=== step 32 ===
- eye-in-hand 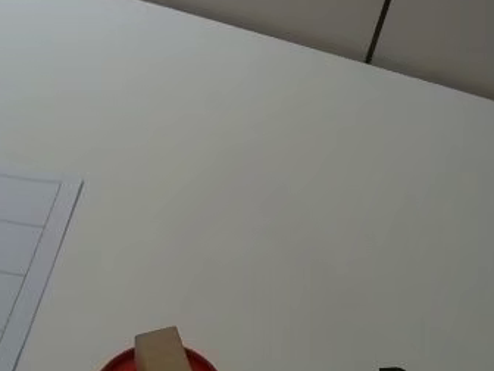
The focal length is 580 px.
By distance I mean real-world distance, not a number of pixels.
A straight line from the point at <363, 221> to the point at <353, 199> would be 0.017 meters long.
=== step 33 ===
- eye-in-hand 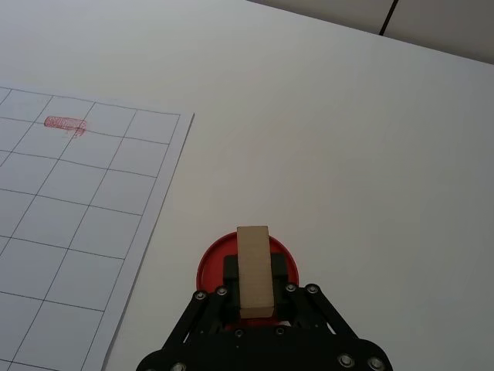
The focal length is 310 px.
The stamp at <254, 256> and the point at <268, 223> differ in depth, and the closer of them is the stamp at <254, 256>.
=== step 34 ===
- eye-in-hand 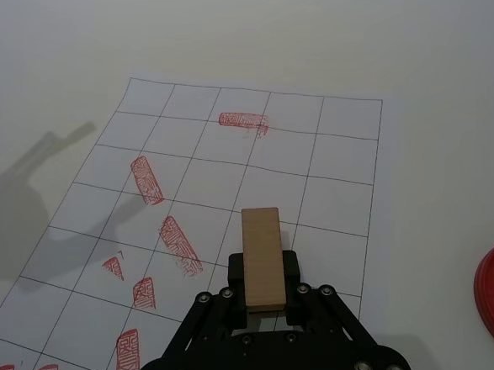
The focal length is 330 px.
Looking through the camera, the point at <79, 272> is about 0.179 meters away.
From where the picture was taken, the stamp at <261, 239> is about 0.174 meters away.
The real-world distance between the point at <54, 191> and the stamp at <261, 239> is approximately 0.133 meters.
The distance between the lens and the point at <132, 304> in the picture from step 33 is 0.188 meters.
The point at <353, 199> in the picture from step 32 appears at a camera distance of 0.365 meters.
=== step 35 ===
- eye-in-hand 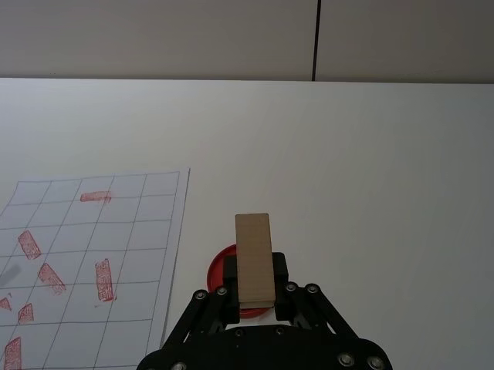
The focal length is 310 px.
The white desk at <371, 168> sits 0.336 meters from the camera.
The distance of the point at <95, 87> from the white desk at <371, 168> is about 0.432 meters.
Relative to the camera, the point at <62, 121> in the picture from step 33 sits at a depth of 0.258 meters.
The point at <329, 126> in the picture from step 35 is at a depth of 0.382 meters.
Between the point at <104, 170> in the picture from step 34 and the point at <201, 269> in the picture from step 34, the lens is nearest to the point at <201, 269> in the picture from step 34.
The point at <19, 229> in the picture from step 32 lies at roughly 0.315 meters from the camera.
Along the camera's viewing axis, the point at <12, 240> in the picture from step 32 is 0.308 meters out.
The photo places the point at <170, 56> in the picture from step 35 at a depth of 0.469 meters.
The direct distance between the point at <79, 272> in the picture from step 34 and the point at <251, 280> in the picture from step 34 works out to 0.094 meters.
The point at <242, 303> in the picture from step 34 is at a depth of 0.155 meters.
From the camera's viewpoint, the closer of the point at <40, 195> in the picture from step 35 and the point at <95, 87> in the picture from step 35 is the point at <40, 195> in the picture from step 35.
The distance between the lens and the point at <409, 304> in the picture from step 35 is 0.240 meters.
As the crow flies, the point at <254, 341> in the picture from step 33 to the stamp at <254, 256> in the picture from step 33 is 0.058 meters.
